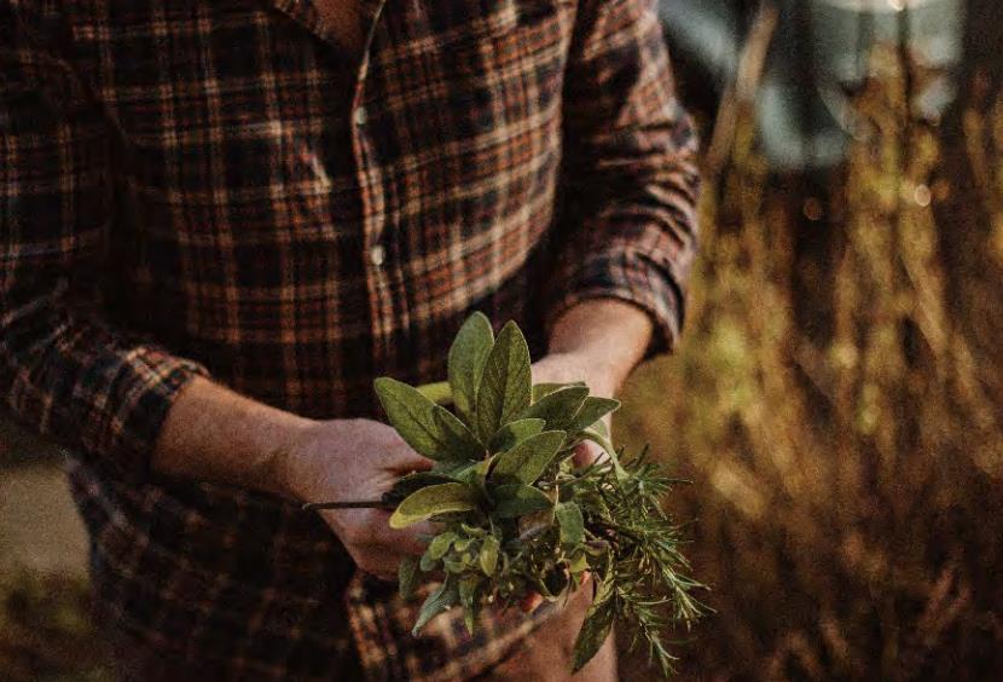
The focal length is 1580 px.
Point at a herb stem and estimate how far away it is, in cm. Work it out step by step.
Position in the image: (345, 504)
Edge pixels: (302, 507), (386, 503)
Apparent size = sqrt((386 - 302)**2 + (507 - 503)**2) = 84 px
Actual size ~ 6.6 cm
Depth = focal length * actual size / apparent size = 1580 * 6.6 / 84 = 124.1 cm
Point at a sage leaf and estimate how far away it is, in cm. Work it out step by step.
Position in the image: (504, 382)
Edge pixels: (488, 441), (517, 327)
Apparent size = sqrt((517 - 488)**2 + (441 - 327)**2) = 118 px
Actual size ~ 8.9 cm
Depth = focal length * actual size / apparent size = 1580 * 8.9 / 118 = 119.2 cm
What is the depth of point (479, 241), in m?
1.584
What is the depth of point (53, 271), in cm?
147.0
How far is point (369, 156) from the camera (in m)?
1.482
